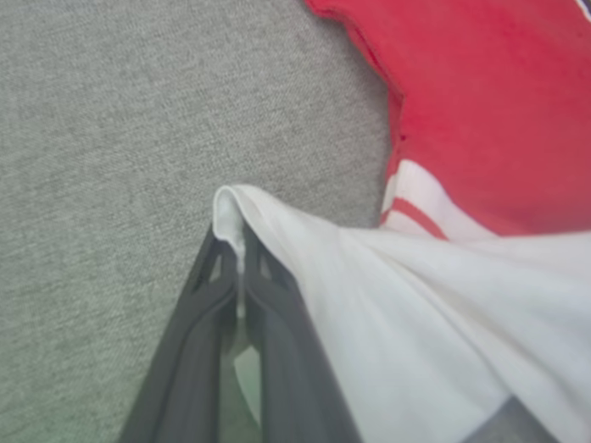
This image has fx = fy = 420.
Which of point (534, 175) or point (443, 361) is the shorter distance from the camera?
Point (443, 361), by the look of it.

What distance is point (486, 280) from the camera at?
Maybe 3.8 in.

By how much does the camera's distance to point (431, 151) exceed its distance to point (285, 321)?
Roughly 1.8 in farther from the camera.

What distance is point (484, 387) from the camera at?
I'd estimate 3.8 in.

